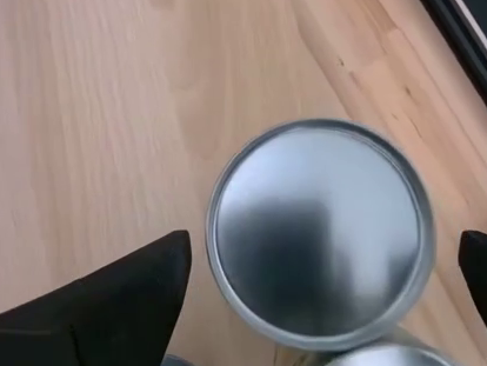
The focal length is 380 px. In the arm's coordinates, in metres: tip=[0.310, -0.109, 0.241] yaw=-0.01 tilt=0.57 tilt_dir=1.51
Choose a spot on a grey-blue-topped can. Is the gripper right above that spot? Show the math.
Grey-blue-topped can: at (319, 219)
Where the gripper would land: (329, 244)
Offset right in the image ~ -0.003 m
Offset up in the image ~ 0.008 m
Image right, in the arm's axes = (cos(yaw), sin(yaw)) = (cos(-0.01), sin(-0.01)) = (1.000, -0.010)
Image up, in the arm's axes = (-sin(yaw), cos(yaw)) = (0.010, 1.000)
Move = offset right * image right + offset up * image up = -0.003 * (1.000, -0.010) + 0.008 * (0.010, 1.000) = (-0.003, 0.008) m
New position = tip + move = (0.310, -0.109) + (-0.003, 0.008) = (0.307, -0.101) m
Distance to move = sqrt((-0.003)**2 + 0.008**2) = 0.009 m
Lined up (within 0.02 m)? 0.009 < 0.02, so yes
